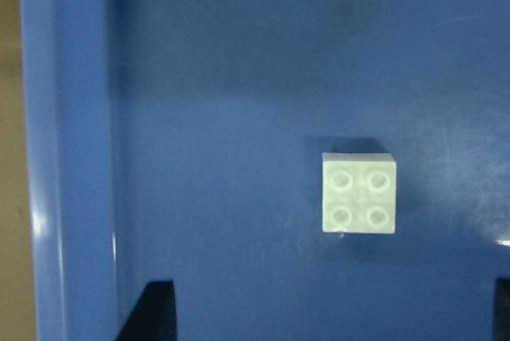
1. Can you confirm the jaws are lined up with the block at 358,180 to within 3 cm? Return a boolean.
True
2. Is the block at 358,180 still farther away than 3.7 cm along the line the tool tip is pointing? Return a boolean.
True
